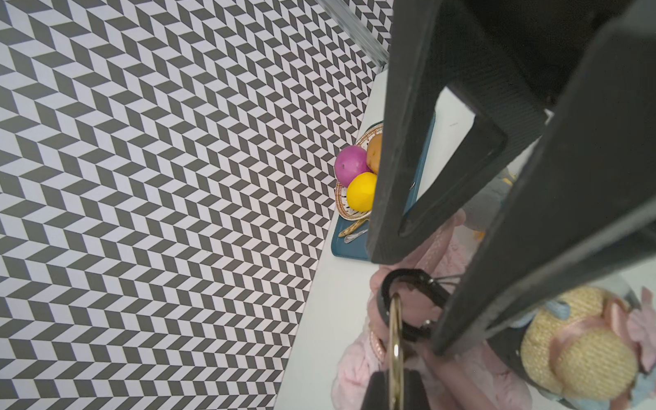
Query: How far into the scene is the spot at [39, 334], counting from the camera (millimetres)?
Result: Roughly 452 millimetres.
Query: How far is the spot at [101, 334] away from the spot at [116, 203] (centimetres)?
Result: ~19.6 centimetres
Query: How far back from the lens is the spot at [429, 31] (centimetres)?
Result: Approximately 6.7 centimetres.
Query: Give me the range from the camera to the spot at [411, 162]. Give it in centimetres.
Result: It's 8.6 centimetres away.
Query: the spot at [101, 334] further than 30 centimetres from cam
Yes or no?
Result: Yes.
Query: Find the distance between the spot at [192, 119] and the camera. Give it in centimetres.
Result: Roughly 54.2 centimetres from the viewpoint.
